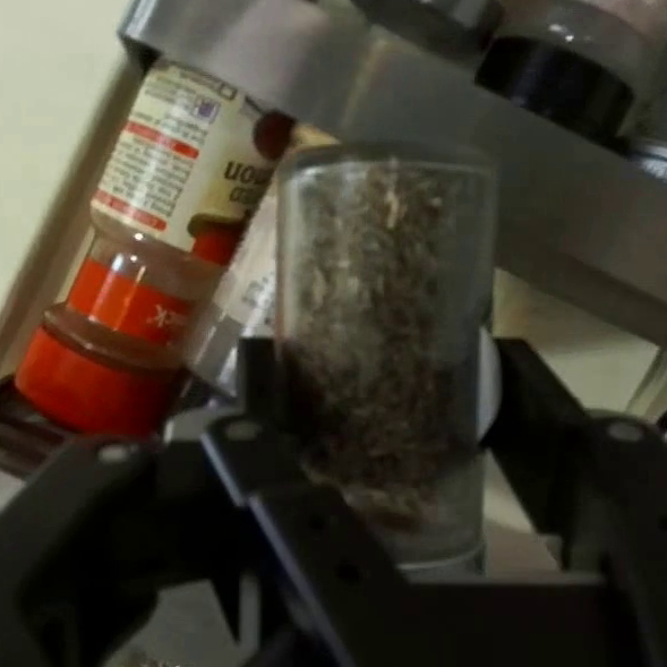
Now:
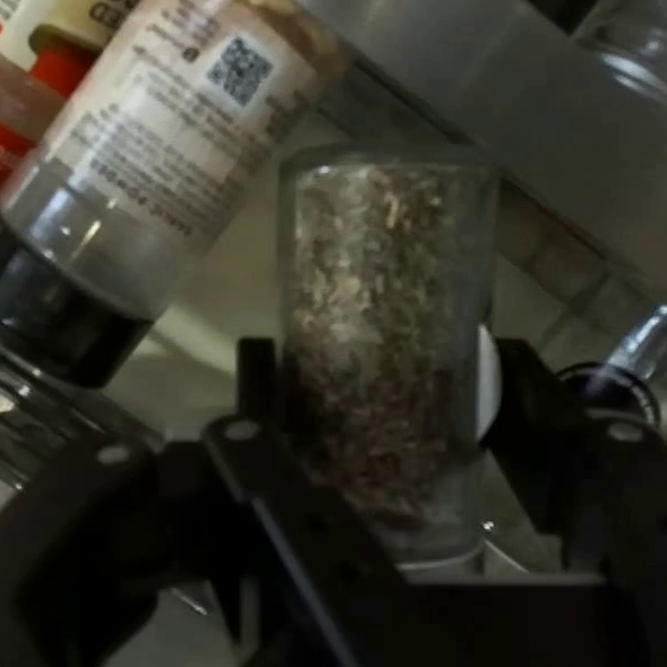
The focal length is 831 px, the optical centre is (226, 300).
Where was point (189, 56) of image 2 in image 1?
hidden
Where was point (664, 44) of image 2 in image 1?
out of view
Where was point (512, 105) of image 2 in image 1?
[593, 221]
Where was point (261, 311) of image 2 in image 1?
hidden
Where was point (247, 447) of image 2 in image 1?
on the gripper
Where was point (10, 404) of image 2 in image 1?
hidden
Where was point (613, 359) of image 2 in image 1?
out of view
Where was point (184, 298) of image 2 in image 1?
hidden
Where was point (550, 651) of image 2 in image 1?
on the gripper
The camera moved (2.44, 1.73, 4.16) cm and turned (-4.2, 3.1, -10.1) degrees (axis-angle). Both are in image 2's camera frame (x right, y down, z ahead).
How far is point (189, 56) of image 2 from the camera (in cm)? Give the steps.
Same point in image 1: hidden, so can't triangulate
Depth ≈ 16.2 cm
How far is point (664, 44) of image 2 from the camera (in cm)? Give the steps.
Same point in image 1: out of view, so can't triangulate
Depth ≈ 18.7 cm
